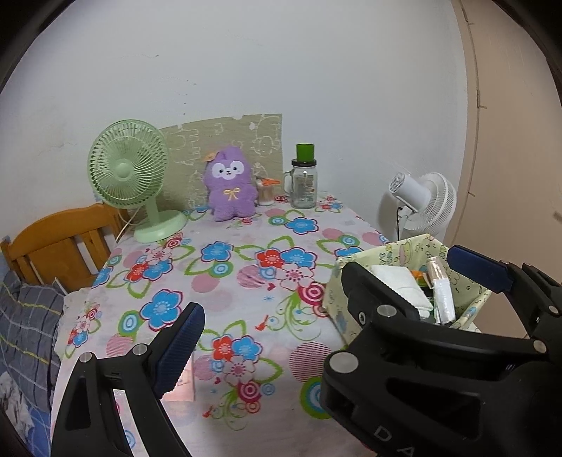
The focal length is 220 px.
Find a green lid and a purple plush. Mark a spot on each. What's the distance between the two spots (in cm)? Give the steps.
Green lid: at (305, 151), depth: about 54.8 cm
Purple plush: at (233, 192), depth: about 55.7 cm
Difference in the image plane: about 22.6 cm
Depth difference = 55.7 - 54.8 = 0.9 cm
Distance = sqrt(difference in the image plane^2 + depth difference^2) = sqrt(22.6^2 + 0.9^2) = 22.6 cm
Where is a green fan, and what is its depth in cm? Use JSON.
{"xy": [127, 158], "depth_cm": 34.4}
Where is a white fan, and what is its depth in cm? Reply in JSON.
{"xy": [428, 197], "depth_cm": 67.5}
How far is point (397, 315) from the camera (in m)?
0.063
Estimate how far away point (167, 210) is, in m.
0.647
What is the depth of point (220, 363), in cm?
23.9
